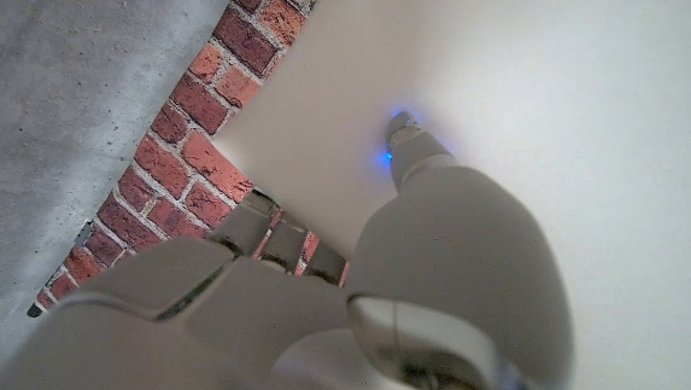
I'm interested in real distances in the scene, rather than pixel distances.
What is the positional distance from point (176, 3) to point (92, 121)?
259 millimetres

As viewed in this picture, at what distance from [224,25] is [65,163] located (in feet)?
1.272

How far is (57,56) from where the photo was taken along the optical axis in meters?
0.409

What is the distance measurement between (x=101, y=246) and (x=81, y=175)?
0.463 feet

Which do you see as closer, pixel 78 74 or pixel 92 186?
pixel 78 74

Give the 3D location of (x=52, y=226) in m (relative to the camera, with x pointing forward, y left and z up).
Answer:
(0.549, 0.619, -0.062)

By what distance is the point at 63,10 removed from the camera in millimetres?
388

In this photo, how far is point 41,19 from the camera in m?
0.374

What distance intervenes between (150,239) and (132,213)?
0.208ft

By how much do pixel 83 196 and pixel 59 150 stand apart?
0.128 metres

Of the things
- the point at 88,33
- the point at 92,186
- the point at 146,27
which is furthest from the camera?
the point at 92,186

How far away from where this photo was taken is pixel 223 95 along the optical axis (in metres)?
0.507

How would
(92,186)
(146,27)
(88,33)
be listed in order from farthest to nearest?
(92,186) > (146,27) > (88,33)

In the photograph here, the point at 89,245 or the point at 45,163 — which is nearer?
the point at 45,163

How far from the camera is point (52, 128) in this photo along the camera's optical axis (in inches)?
17.87

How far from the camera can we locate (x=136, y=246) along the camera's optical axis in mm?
537

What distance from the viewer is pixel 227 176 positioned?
1.670ft

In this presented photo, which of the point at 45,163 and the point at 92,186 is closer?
the point at 45,163

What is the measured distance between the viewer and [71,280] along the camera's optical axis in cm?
55.6

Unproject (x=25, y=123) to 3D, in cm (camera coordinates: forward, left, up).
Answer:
(42.0, 50.5, 10.3)

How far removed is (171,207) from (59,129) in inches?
8.23

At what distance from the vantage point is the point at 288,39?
498mm

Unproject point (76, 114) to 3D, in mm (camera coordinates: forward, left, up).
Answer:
(473, 477, 131)
